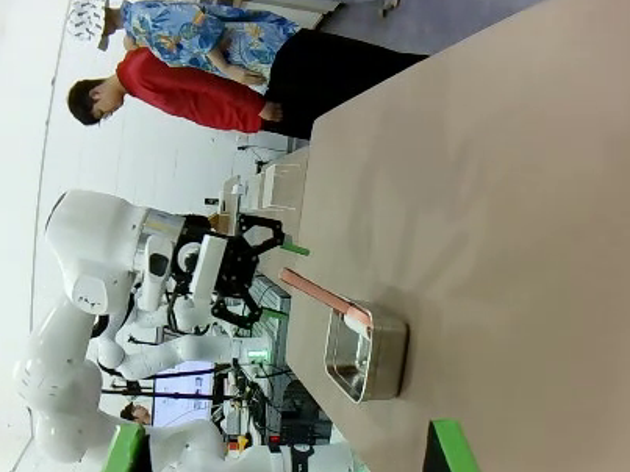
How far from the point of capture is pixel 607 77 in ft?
1.369

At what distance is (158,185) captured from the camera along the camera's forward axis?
13.692 feet

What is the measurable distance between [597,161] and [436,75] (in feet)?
1.160

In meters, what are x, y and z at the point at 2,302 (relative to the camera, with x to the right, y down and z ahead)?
(-2.386, 0.462, 3.834)

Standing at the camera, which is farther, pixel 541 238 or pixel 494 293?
pixel 494 293

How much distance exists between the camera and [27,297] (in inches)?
153.07

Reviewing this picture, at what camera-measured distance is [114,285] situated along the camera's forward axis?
713 mm

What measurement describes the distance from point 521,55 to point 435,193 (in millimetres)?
217

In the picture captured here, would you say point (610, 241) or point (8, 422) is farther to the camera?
point (8, 422)

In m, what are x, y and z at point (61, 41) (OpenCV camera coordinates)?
(-1.938, -1.553, 3.916)

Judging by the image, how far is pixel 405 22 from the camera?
3.129m

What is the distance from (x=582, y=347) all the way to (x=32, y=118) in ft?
14.103

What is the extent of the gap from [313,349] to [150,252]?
55.2 cm

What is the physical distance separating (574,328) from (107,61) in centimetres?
425.2

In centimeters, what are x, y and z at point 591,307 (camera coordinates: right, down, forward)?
(22.1, 5.2, 41.1)

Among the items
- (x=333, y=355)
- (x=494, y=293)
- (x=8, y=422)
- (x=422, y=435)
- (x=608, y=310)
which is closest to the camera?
(x=608, y=310)

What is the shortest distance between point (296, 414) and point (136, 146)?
2689 millimetres

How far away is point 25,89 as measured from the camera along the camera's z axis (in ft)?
12.625

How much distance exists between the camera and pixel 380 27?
11.671ft

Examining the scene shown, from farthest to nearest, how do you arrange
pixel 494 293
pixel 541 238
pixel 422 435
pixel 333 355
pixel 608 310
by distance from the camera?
pixel 333 355
pixel 422 435
pixel 494 293
pixel 541 238
pixel 608 310

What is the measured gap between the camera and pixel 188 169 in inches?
166.32

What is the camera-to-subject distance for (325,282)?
1117 mm

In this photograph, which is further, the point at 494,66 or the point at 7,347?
the point at 7,347
